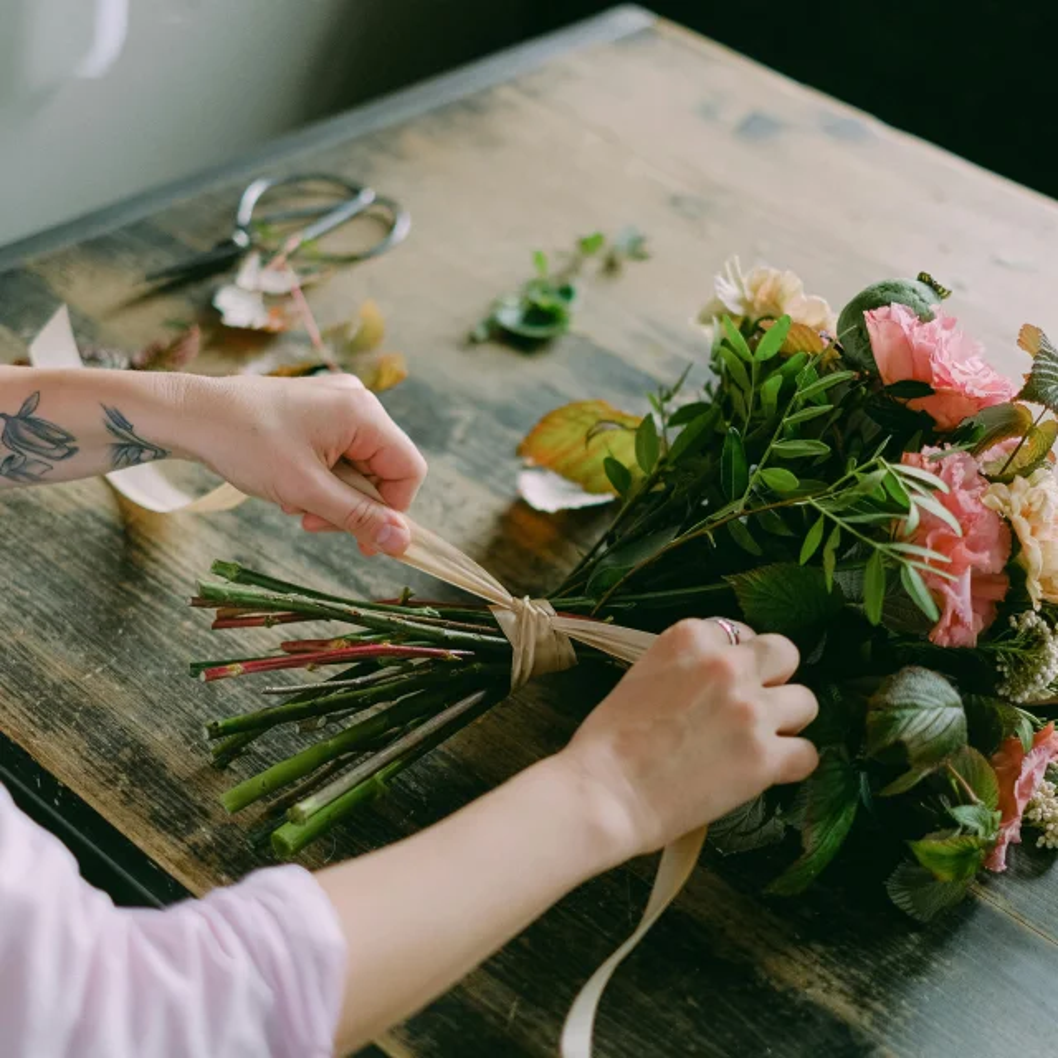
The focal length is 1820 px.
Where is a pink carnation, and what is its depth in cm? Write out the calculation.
Pixel: (962, 549)
Opposite edges: (954, 452), (972, 645)
Apparent size = sqrt((972 - 954)^2 + (645 - 452)^2) = 194 px
Physical size: about 8.5 cm
Depth = focal length * physical size / apparent size = 1820 * 8.5 / 194 = 79.7 cm
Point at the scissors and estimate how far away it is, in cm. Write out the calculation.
Pixel: (321, 223)
Opposite edges: (146, 276), (397, 204)
Apparent size = sqrt((397 - 146)^2 + (276 - 204)^2) = 261 px
Physical size: about 17.5 cm
Depth = focal length * physical size / apparent size = 1820 * 17.5 / 261 = 122.0 cm
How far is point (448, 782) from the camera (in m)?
0.872
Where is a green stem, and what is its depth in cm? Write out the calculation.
Pixel: (351, 615)
Opposite edges: (199, 586), (509, 648)
Apparent size = sqrt((509 - 199)^2 + (648 - 586)^2) = 316 px
Physical size: about 15.4 cm
Depth = focal length * physical size / apparent size = 1820 * 15.4 / 316 = 88.7 cm
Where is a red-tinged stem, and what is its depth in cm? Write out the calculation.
Pixel: (334, 660)
Opposite edges: (202, 673), (470, 653)
Apparent size = sqrt((470 - 202)^2 + (673 - 653)^2) = 269 px
Physical size: about 13.0 cm
Depth = focal length * physical size / apparent size = 1820 * 13.0 / 269 = 88.0 cm
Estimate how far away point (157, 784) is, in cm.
85.5
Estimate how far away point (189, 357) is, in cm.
107.5
